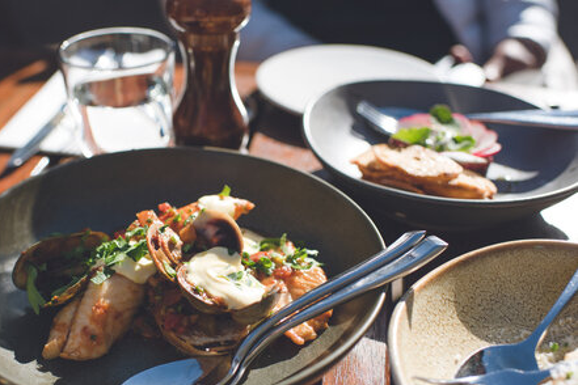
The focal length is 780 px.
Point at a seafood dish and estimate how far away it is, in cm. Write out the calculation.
Position in the image: (167, 280)
Edge pixels: (20, 288), (321, 270)
Span in the image = √((321 − 20)² + (288 − 270)²) = 302 px
Actual span ≈ 16.4 cm
Distance from the camera = focal length × actual span ÷ span in the image = 780 × 16.4 ÷ 302 = 42.4 cm
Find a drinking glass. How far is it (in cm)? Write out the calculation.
Position in the image: (119, 88)
Edge pixels: (109, 28), (129, 148)
Span in the image = √((129 − 109)² + (148 − 28)²) = 122 px
Actual span ≈ 9.2 cm
Distance from the camera = focal length × actual span ÷ span in the image = 780 × 9.2 ÷ 122 = 58.8 cm
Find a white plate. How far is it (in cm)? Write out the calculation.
Position in the image: (333, 71)
Edge pixels: (257, 80), (431, 64)
Span in the image = √((431 − 257)² + (80 − 64)²) = 175 px
Actual span ≈ 16.6 cm
Distance from the camera = focal length × actual span ÷ span in the image = 780 × 16.6 ÷ 175 = 74.0 cm
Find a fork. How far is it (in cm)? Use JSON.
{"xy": [278, 329], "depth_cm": 39.2}
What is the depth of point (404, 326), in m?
0.37
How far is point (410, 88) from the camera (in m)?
0.65
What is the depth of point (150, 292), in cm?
43.0
